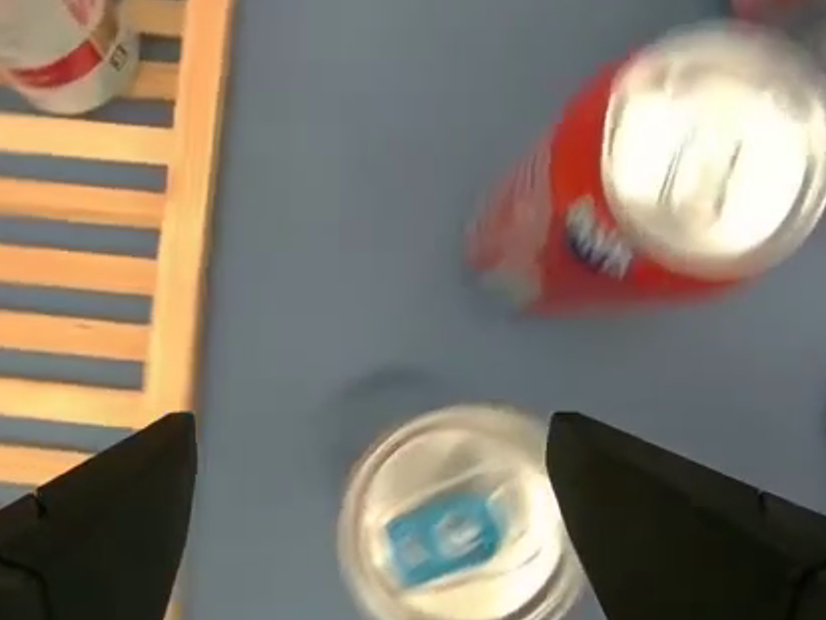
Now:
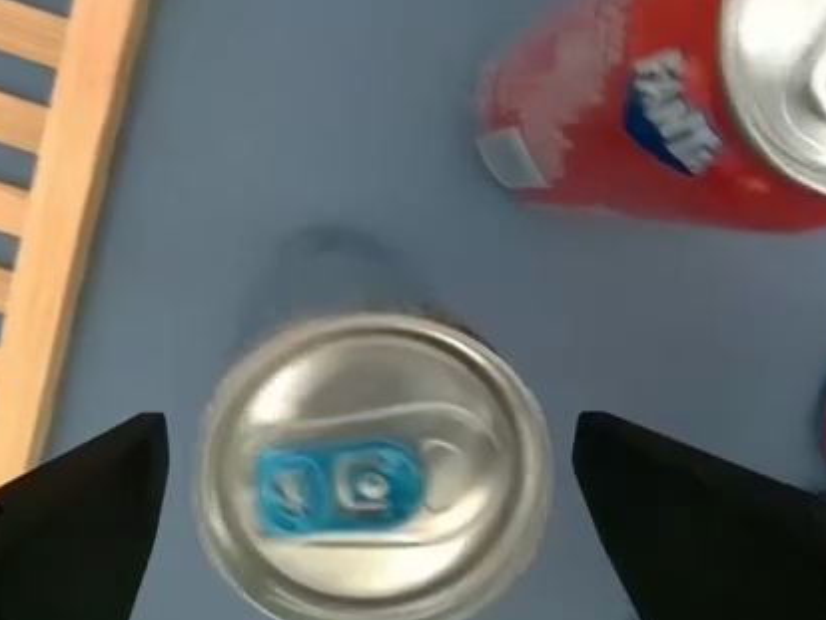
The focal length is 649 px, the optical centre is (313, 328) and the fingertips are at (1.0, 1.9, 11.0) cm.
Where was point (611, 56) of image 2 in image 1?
[548, 210]
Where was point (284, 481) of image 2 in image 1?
[405, 543]
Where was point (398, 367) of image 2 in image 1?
[458, 447]
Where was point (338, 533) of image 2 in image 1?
[452, 573]
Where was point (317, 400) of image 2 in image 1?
[413, 479]
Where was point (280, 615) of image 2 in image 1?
out of view
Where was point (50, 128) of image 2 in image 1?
[153, 340]
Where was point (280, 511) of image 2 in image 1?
[410, 566]
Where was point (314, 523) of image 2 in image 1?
[434, 570]
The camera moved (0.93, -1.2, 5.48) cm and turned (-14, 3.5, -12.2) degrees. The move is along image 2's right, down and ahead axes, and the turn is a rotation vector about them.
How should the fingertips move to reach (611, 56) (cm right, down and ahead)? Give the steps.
Match in image 1: (548, 210)
Lens distortion: small
With the camera's turn undone = (548, 210) rotated by (14, -3.5, 12.2) degrees = (556, 94)
Shift in x = 556 - 611 = -55 px
Pixels from centre = 556 - 313 = 243 px
Depth = (focal length * move right - pixels from centre * move ahead) / shift = (649 * 0.93 - 243 * 5.48) / (-55) = (603.57 - 1331.64) / (-55) = -728.07 / (-55) = 13.2 cm
Right of the camera = (x - centre x) * depth / focal length = (611 - 313) * 13.2 / 649 = 6.1 cm
Down from the camera = (y - centre y) * depth / focal length = (56 - 328) * 13.2 / 649 = -5.5 cm
From the fingertips = (right, down, depth) - fingertips = (6.1, -5.5, 13.2) - (1.0, 1.9, 11.0) = (5.1, -7.4, 2.2) cm
Would the fingertips close on that exact spot? no
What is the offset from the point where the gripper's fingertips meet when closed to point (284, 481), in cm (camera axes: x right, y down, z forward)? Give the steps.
Match in image 1: (405, 543)
Lens distortion: small
With the camera's turn undone = (405, 543) rotated by (14, -3.5, 12.2) degrees = (333, 387)
Shift in y = 387 - 481 = -94 px
Pixels from centre = 387 - 328 = 59 px
Depth = (focal length * move down - pixels from centre * move ahead) / shift = (649 * (-1.2) - 59 * 5.48) / (-94) = (-778.8 - 323.32) / (-94) = -1102.12 / (-94) = 11.7 cm
Right of the camera = (x - centre x) * depth / focal length = (284 - 313) * 11.7 / 649 = -0.5 cm
Down from the camera = (y - centre y) * depth / focal length = (481 - 328) * 11.7 / 649 = 2.8 cm
From the fingertips = (right, down, depth) - fingertips = (-0.5, 2.8, 11.7) - (1.0, 1.9, 11.0) = (-1.5, 0.9, 0.7) cm
Would the fingertips close on that exact spot? maybe
